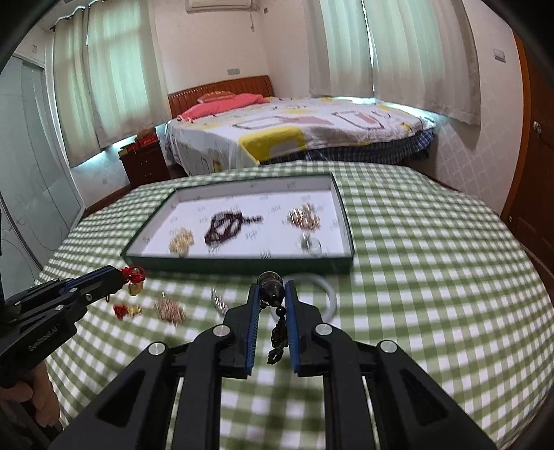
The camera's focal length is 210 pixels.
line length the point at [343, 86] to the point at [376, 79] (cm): 33.2
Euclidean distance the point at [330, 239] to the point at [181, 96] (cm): 254.1
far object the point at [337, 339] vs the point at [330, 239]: point at [330, 239]
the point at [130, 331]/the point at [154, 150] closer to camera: point at [130, 331]
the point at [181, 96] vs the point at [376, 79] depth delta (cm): 70.2
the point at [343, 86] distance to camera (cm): 142.9
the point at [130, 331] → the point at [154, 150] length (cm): 213.9
